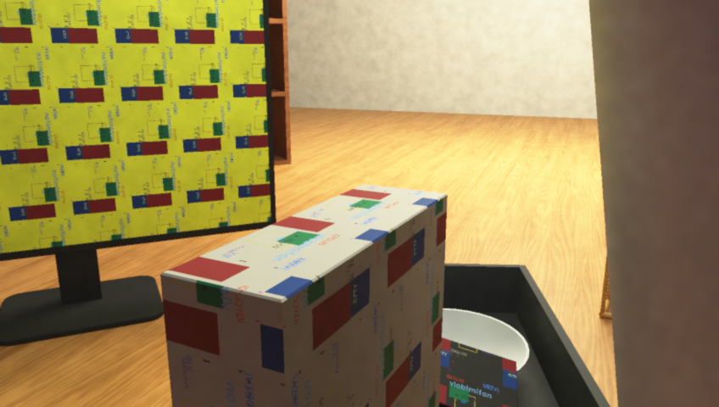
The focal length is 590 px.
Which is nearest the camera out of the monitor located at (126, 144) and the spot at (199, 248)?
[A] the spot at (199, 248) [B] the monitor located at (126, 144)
[B]
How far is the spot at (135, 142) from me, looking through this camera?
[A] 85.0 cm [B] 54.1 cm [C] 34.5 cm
[A]
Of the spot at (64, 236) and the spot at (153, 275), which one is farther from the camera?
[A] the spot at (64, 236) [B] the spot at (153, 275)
[B]
